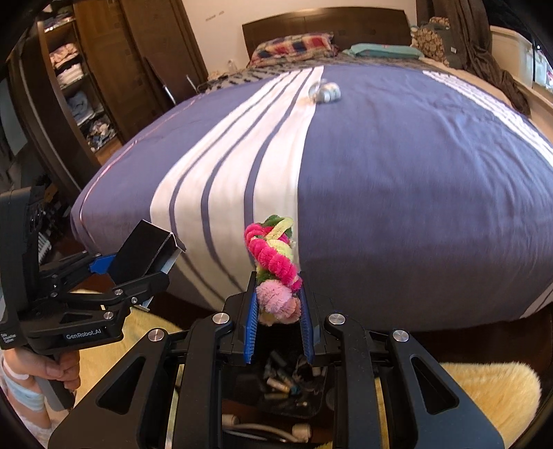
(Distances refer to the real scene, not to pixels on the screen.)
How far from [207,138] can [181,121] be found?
12.36 inches

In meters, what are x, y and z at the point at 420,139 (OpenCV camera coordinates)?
(0.157, -0.095, 0.179)

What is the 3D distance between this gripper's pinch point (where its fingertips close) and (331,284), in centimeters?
8.5

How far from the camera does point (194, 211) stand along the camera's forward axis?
0.221m

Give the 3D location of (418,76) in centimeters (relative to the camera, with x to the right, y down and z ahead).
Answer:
(49.6, -52.9, 47.9)

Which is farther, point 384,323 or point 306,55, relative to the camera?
point 306,55

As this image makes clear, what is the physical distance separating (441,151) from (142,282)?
29.7cm

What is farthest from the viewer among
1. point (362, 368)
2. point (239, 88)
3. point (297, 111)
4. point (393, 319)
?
point (239, 88)

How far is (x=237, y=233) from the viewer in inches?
8.09

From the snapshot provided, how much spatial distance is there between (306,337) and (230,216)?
154 millimetres

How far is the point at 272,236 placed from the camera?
0.412 ft

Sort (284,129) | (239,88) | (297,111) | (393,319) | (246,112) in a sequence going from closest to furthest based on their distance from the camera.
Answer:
(393,319) → (284,129) → (297,111) → (246,112) → (239,88)

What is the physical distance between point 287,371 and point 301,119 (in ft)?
1.826

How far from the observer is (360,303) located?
0.661ft

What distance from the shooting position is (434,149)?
0.164 metres

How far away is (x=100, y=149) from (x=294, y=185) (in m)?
1.562

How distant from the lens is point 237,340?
68 mm

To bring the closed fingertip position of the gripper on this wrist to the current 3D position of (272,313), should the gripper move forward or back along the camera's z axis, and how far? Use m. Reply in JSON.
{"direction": "back", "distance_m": 0.029}

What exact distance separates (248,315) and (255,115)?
1.230 ft

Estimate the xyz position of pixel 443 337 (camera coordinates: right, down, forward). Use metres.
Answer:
(0.432, 0.284, 0.368)

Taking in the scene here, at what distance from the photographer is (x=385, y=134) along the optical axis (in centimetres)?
19.7

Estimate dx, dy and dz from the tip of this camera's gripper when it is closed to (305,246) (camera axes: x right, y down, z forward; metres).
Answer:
(0.024, -0.020, 0.054)

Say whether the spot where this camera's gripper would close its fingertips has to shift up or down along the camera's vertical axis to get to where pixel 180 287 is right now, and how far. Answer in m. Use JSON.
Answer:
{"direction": "down", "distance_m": 0.076}

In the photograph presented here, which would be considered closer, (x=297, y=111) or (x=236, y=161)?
(x=236, y=161)

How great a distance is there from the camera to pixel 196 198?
0.727ft

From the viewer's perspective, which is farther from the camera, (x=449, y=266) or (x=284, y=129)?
(x=284, y=129)

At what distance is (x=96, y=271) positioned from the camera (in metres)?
0.157
